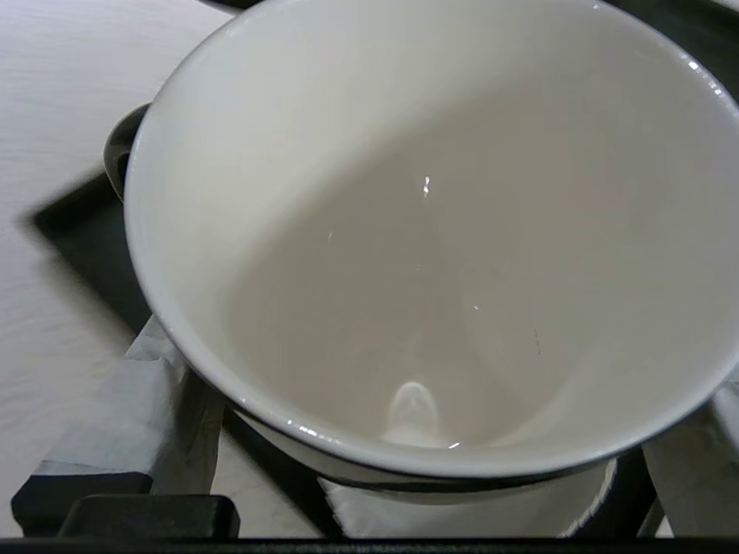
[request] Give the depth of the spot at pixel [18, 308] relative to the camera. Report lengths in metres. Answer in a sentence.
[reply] The estimated depth of the spot at pixel [18, 308] from the camera is 0.209 meters.
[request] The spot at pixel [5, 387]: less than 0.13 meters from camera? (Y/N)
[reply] N
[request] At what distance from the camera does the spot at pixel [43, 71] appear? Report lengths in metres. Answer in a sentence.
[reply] The distance from the camera to the spot at pixel [43, 71] comes out to 0.286 meters.
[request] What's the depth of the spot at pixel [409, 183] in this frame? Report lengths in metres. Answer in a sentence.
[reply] By my estimate, the spot at pixel [409, 183] is 0.133 meters from the camera.
